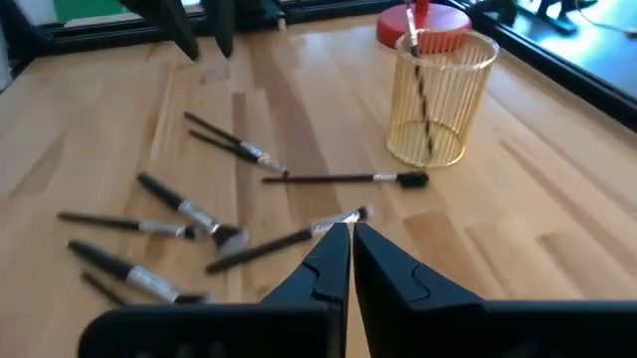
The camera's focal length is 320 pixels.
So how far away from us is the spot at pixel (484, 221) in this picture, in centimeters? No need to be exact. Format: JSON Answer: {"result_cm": 26}
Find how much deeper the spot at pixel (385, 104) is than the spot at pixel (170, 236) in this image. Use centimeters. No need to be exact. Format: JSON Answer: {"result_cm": 13}
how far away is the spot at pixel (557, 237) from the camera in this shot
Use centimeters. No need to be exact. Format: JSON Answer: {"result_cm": 24}
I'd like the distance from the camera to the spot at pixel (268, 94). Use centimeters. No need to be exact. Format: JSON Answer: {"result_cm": 41}
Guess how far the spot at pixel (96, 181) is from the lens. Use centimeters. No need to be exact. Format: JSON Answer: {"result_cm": 31}
